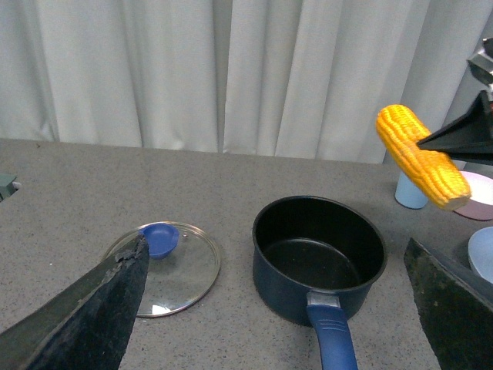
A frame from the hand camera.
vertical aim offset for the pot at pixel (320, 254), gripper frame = 25 cm down
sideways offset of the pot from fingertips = 10 cm right
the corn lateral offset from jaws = 18 cm right
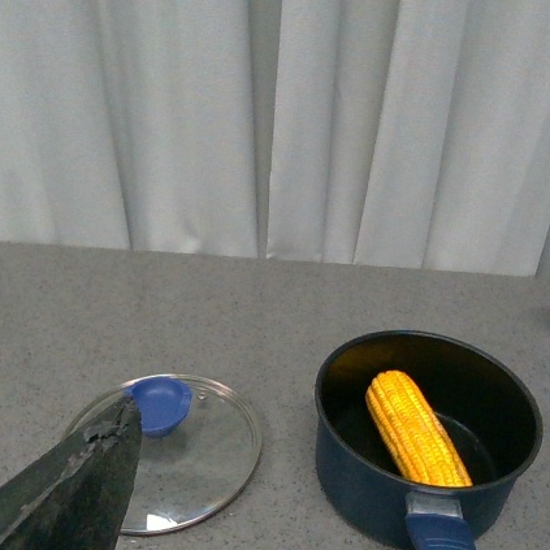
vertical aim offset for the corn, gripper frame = 20 cm down
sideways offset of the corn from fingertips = 8 cm right
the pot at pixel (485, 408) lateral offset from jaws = 14 cm right
